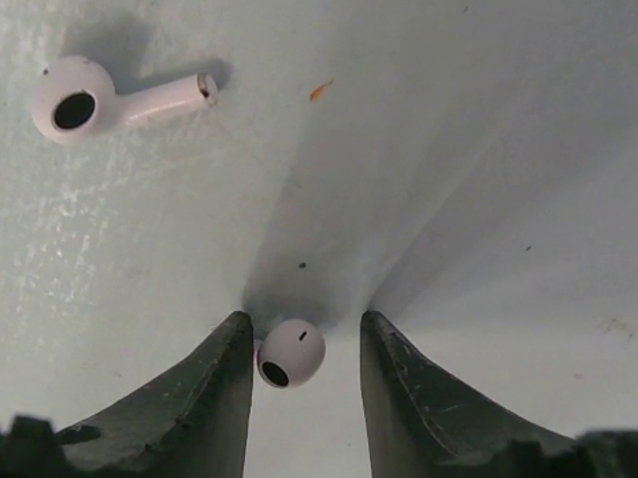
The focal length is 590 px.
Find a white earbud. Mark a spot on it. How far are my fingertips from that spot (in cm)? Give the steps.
Where the fingertips would meet: at (303, 321), depth ≈ 14.9 cm
White earbud: at (290, 355), depth ≈ 14.0 cm
Ahead = object depth - fingertip depth = 14.0 - 14.9 = -0.9 cm
Right of the fingertips ≈ -0.3 cm
Down from the fingertips ≈ 0.7 cm
Total distance = √(ahead² + right² + down²) = √((-0.9)² + (-0.3)² + 0.7²) = 1.2 cm
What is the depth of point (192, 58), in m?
0.10
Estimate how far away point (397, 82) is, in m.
0.11
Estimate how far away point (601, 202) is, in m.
0.12
